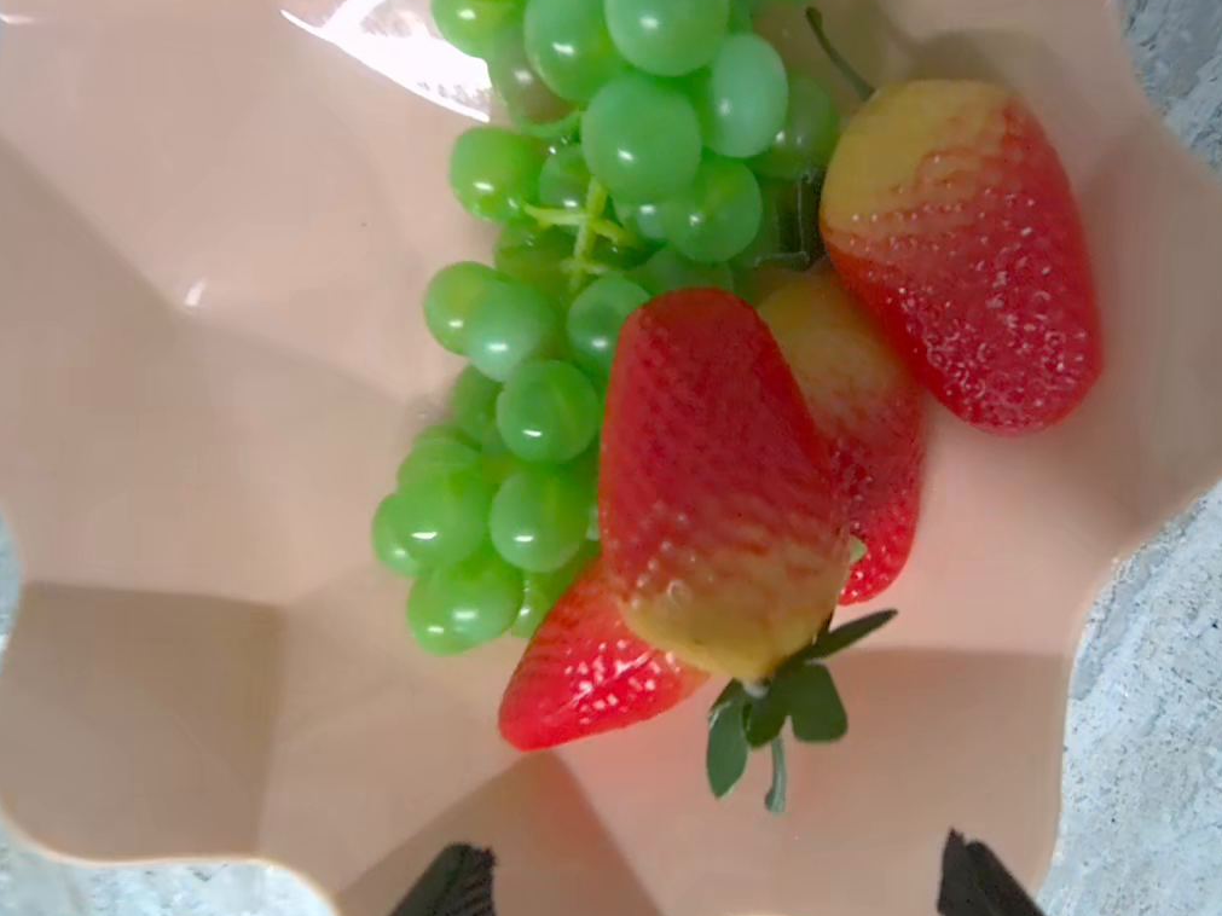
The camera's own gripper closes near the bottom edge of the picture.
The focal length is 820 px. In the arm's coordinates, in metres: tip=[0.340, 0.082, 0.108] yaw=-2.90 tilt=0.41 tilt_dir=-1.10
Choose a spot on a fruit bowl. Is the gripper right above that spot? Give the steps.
Fruit bowl: at (168, 361)
Spot straight below the gripper: (726, 730)
Gap right in the picture ≈ -0.131 m
Gap up in the picture ≈ 0.058 m
Picture right, in the arm's axes = (cos(yaw), sin(yaw)) = (cos(-2.90), sin(-2.90)) = (-0.971, -0.239)
Picture up, in the arm's axes = (-sin(yaw), cos(yaw)) = (0.239, -0.971)
Move = gap right × picture right + gap up × picture up = -0.131 × (-0.971, -0.239) + 0.058 × (0.239, -0.971) = (0.141, -0.025) m
Target = tip + move = (0.340, 0.082) + (0.141, -0.025) = (0.481, 0.057) m
Length of the move = √(0.141² + (-0.025)²) = 0.143 m
Lined up (within 0.02 m)? 0.143 ≥ 0.02, so no
